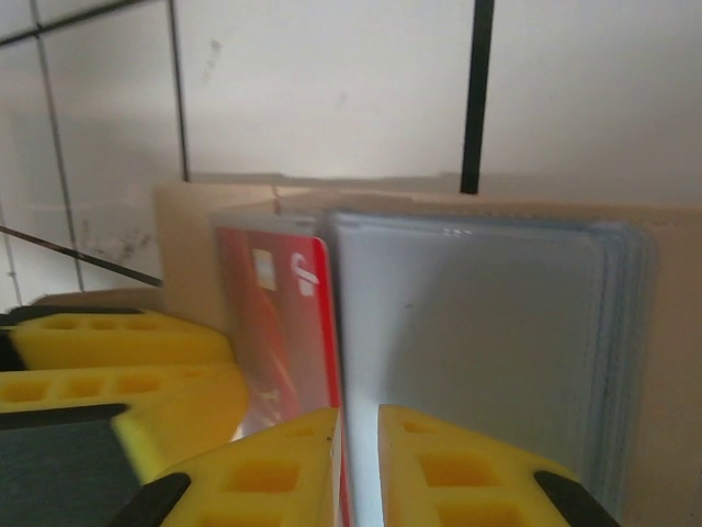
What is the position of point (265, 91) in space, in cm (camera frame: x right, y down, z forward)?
(-2.3, -4.8, 11.7)

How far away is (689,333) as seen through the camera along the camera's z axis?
69mm

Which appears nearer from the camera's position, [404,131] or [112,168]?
[404,131]

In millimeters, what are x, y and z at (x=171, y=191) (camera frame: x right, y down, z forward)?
(-63, -27, 151)

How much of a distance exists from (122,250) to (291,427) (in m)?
0.141

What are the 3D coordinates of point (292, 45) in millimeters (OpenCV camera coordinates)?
(-15, -56, 108)

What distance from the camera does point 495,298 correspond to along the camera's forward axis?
0.276 feet

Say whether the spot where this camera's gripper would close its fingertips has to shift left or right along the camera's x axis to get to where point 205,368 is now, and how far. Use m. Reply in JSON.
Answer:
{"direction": "left", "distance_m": 0.042}

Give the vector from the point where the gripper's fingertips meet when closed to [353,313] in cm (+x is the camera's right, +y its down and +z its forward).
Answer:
(-0.1, -2.3, 1.3)

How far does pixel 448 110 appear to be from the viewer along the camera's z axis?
89 mm

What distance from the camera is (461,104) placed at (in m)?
0.087

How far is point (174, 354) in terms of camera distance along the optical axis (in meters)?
0.137

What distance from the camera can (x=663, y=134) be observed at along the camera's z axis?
0.069 m

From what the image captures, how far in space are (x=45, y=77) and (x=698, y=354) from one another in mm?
249

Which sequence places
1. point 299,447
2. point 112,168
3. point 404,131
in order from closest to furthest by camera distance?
point 299,447 < point 404,131 < point 112,168

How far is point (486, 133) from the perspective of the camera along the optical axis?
8.5 centimetres

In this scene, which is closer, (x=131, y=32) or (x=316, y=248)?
(x=316, y=248)

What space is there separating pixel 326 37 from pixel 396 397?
0.087 meters

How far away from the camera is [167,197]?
0.504ft

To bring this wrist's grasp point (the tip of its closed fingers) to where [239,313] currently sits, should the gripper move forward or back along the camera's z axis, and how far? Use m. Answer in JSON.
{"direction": "forward", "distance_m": 0.042}

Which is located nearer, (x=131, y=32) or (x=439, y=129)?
(x=439, y=129)

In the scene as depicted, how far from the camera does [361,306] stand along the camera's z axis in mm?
104

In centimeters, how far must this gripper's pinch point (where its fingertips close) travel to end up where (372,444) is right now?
2.1

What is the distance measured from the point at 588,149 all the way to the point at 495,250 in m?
0.024

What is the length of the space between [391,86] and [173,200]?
0.301ft

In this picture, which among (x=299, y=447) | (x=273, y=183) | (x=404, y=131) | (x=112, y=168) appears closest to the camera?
(x=299, y=447)
